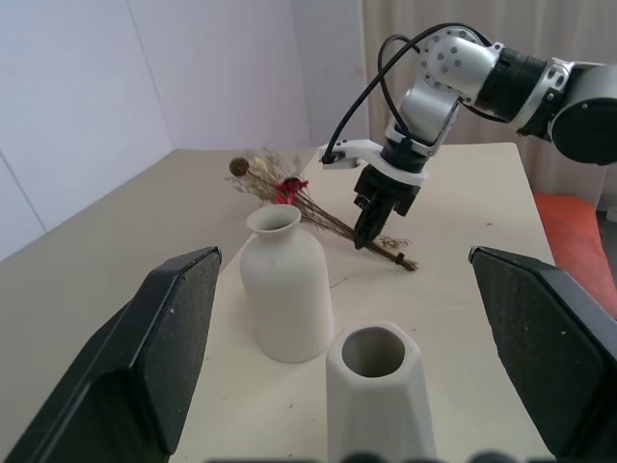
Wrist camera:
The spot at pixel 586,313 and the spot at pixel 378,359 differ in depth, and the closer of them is the spot at pixel 586,313.
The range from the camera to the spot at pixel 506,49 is 34.2 centimeters.
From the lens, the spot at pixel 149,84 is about 83.7 centimeters away.
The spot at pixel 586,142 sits 32.9 centimeters from the camera.
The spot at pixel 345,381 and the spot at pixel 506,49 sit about 33.4 centimeters from each other.
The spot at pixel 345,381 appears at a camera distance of 17.1 centimeters.
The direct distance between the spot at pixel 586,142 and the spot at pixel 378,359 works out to 28.5 centimeters.
